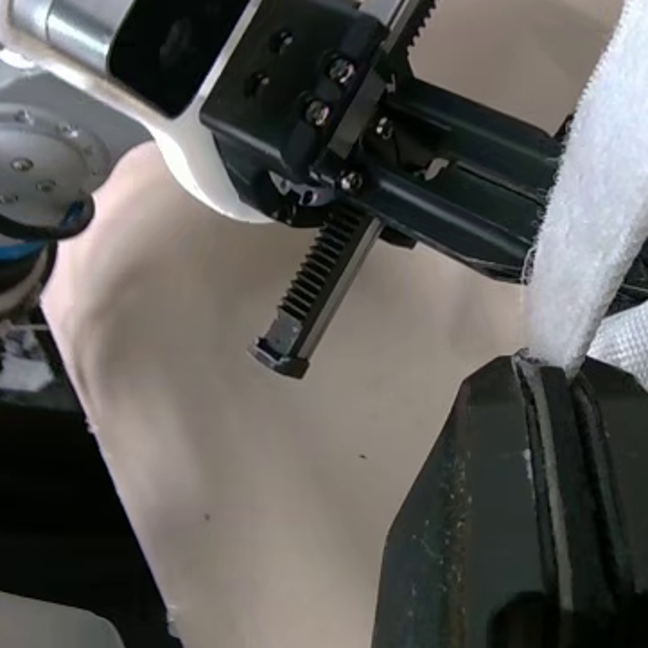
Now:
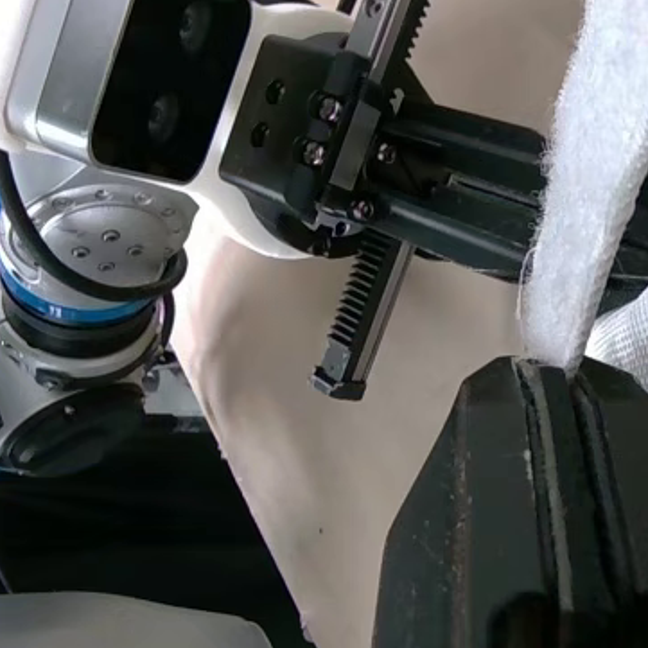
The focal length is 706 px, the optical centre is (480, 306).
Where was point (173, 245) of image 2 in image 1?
[86, 188]
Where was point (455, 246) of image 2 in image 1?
[448, 232]
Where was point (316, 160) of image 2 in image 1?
[319, 121]
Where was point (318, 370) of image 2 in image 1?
[261, 342]
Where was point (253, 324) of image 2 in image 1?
[154, 289]
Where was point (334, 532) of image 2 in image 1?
[224, 520]
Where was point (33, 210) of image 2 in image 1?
out of view
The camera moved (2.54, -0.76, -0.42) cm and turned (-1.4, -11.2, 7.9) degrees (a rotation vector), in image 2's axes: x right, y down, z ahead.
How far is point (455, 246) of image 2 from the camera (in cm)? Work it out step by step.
Same point in image 1: (448, 232)
Lens distortion: small
With the camera's turn undone = (448, 232) rotated by (1.4, 11.2, -7.9) degrees = (575, 209)
Disparity in x = 575 - 455 = 120 px
Pixels from centre = 575 - 480 = 95 px
Depth = (focal length × move right - pixels from centre × move ahead) / disparity = (706 × 2.54 - 95 × (-0.42)) / 120 = (1793.24 - (-39.9)) / 120 = 1833.14 / 120 = 15.3 cm
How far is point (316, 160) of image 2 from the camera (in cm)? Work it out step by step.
Same point in image 1: (319, 121)
Lens distortion: small
With the camera's turn undone = (319, 121) rotated by (1.4, 11.2, -7.9) degrees = (434, 122)
Disparity in x = 434 - 316 = 118 px
Pixels from centre = 434 - 480 = -46 px
Depth = (focal length × move right - pixels from centre × move ahead) / disparity = (706 × 2.54 - (-46) × (-0.42)) / 118 = (1793.24 - 19.32) / 118 = 1773.92 / 118 = 15.0 cm
